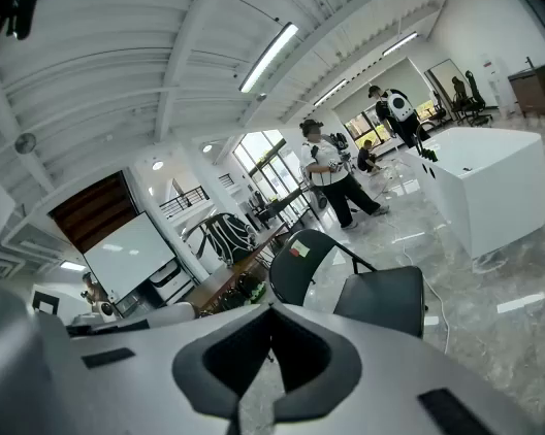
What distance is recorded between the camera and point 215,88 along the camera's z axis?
200.0cm

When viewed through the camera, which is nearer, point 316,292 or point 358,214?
point 316,292

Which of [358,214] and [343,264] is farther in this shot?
[358,214]

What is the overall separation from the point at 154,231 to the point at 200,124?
2176mm

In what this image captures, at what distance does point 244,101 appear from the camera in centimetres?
280.2

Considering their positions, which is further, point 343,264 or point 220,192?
point 220,192

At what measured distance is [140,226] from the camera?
2021 millimetres

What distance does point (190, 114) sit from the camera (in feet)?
7.347

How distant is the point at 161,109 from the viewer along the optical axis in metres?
1.588

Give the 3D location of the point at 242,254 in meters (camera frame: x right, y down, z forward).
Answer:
(-0.245, 0.294, 1.218)

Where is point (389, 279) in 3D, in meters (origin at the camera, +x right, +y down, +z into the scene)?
(0.552, 0.285, 0.601)

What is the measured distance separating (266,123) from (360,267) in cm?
433.1

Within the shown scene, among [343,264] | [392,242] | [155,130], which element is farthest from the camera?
[155,130]

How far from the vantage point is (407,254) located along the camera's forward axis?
3.528ft

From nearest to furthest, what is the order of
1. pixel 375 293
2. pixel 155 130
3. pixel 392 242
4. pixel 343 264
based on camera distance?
pixel 375 293
pixel 392 242
pixel 343 264
pixel 155 130

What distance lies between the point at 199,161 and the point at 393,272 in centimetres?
279.5

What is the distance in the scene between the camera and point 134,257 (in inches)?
72.15

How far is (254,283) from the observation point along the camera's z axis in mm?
1989

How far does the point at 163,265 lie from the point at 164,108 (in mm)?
2258

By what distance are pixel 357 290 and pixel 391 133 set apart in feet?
9.834

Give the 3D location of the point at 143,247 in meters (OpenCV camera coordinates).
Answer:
(-1.982, 0.446, 1.965)

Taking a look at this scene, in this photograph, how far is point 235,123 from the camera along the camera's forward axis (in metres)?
3.333

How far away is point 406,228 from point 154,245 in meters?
3.348
